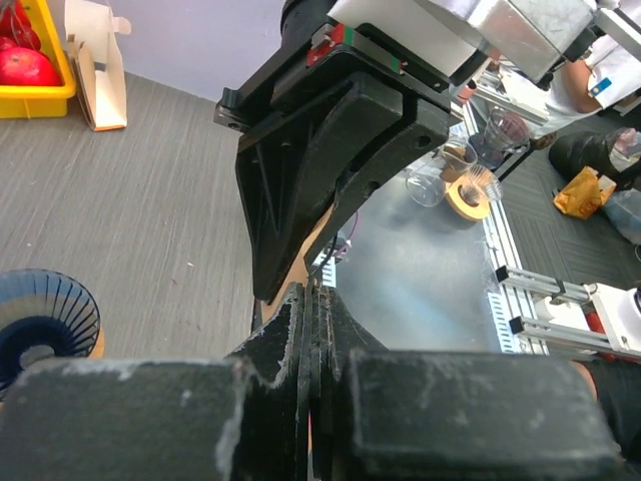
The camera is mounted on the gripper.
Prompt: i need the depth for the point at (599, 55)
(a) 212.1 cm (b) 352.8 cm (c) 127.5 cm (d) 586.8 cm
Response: (c)

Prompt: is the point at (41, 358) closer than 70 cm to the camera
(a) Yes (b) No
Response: (a)

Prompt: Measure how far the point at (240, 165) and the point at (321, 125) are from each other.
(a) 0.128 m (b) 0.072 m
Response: (b)

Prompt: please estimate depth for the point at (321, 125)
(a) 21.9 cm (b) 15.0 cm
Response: (b)

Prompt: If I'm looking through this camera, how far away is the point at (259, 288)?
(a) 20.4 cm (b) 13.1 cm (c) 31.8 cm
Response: (a)

